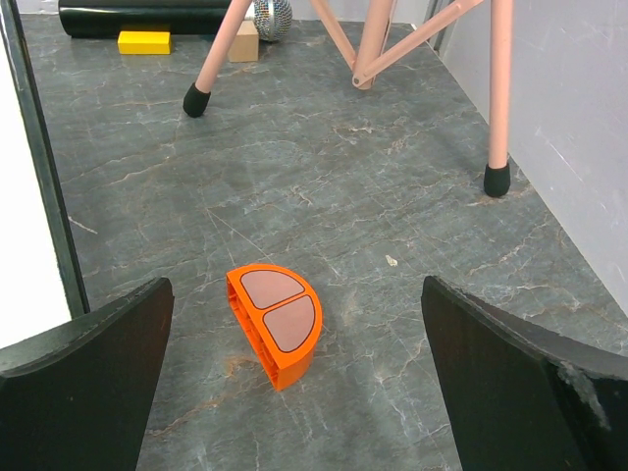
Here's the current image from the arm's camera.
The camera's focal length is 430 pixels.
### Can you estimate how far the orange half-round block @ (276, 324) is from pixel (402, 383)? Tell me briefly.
Around 0.081 m.

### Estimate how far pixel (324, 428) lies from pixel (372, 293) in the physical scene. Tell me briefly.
Around 0.090 m.

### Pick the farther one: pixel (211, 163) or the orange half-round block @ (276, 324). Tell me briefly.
Pixel (211, 163), by depth.

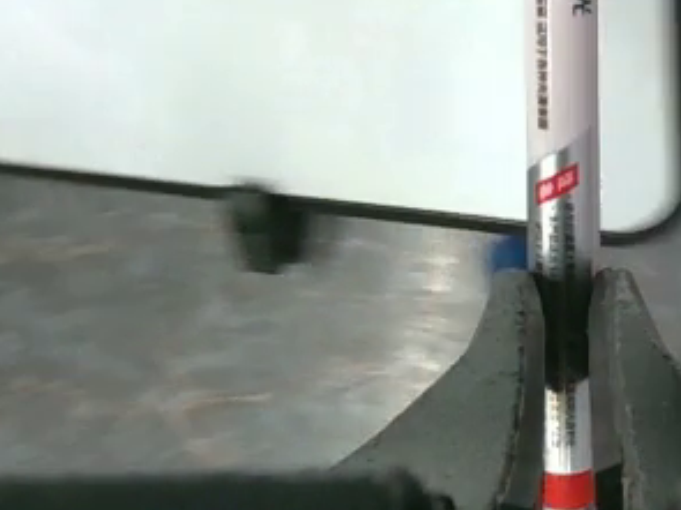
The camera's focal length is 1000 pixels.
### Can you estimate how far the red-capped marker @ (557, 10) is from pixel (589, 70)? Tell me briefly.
Around 0.010 m.

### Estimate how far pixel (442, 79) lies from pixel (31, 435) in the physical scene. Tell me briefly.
Around 0.210 m.

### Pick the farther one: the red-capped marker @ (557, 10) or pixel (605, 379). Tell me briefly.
The red-capped marker @ (557, 10), by depth.

